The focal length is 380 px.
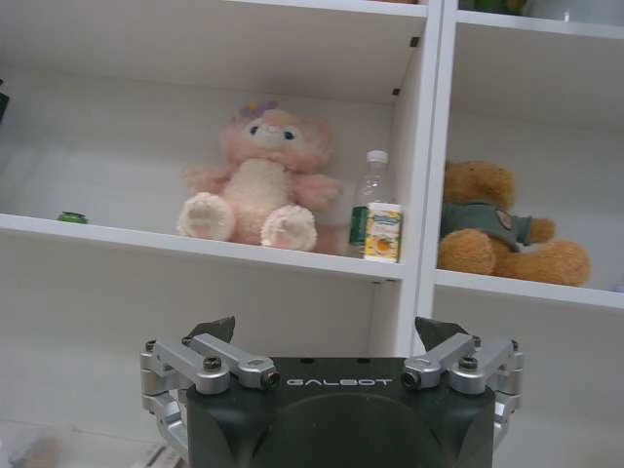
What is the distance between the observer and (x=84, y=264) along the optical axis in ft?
2.320

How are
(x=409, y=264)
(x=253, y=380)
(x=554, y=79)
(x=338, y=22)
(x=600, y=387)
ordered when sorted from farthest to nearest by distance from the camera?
(x=600, y=387) → (x=554, y=79) → (x=338, y=22) → (x=409, y=264) → (x=253, y=380)

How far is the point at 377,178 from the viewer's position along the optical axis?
0.578m

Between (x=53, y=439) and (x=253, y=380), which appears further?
(x=53, y=439)

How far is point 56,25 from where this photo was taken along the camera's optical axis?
0.613 m

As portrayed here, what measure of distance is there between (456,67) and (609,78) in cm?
22.3

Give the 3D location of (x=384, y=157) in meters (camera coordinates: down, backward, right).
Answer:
(-0.121, -0.585, 0.118)

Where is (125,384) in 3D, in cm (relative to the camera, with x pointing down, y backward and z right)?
(26.4, -67.5, -32.5)

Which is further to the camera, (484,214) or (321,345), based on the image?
(321,345)

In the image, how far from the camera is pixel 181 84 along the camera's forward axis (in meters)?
0.746

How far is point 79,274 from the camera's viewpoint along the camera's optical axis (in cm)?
70.5

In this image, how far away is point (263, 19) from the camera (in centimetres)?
53.5

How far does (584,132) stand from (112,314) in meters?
0.942

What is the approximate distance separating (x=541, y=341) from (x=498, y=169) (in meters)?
0.325

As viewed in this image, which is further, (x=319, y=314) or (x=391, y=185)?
(x=319, y=314)

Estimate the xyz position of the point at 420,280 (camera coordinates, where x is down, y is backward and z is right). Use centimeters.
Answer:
(5.2, -45.2, 13.4)

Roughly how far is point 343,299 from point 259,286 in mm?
153

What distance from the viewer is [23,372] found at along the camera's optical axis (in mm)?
682

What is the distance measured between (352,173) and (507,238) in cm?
28.8

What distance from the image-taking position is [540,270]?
1.644 ft

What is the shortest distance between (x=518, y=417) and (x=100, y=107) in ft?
3.171

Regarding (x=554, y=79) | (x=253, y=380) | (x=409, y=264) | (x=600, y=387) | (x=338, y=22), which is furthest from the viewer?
(x=600, y=387)

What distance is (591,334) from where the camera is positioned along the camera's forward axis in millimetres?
670
